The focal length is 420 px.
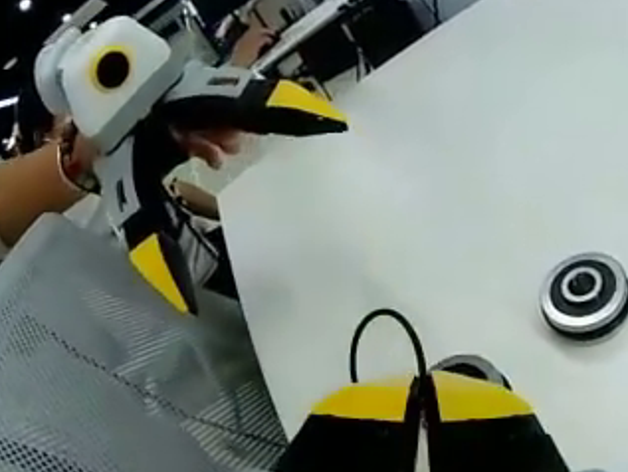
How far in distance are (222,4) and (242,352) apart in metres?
3.612

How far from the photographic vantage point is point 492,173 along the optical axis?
28.2cm

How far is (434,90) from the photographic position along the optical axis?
0.444 meters

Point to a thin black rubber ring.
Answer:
(387,336)

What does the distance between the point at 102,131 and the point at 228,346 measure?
184 millimetres

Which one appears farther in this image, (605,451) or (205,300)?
(205,300)

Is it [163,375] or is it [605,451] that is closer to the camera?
[605,451]

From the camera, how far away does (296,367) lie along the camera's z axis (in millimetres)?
269

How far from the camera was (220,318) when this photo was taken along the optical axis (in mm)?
353

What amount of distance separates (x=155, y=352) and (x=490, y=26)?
22.06 inches

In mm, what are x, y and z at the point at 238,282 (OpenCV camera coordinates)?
(-73, 45, 399)

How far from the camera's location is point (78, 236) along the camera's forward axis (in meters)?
0.315

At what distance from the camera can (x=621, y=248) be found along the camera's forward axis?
172 millimetres

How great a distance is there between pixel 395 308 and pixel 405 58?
1.572ft

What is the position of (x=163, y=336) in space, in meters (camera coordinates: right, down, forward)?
(-0.112, 0.075, 0.290)

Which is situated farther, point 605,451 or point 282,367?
point 282,367

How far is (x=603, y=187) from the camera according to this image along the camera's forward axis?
204mm

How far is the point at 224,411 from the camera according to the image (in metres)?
0.259
